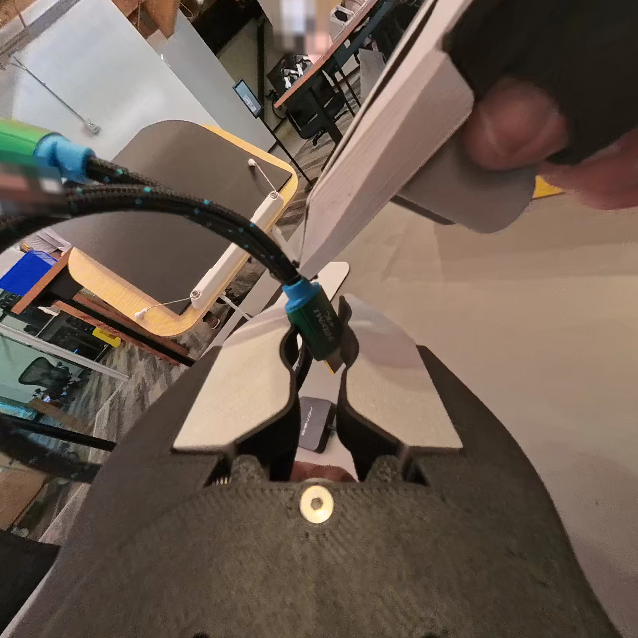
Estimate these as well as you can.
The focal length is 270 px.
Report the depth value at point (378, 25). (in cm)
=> 244.0
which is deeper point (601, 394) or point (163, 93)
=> point (163, 93)
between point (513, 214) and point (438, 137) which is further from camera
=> point (513, 214)
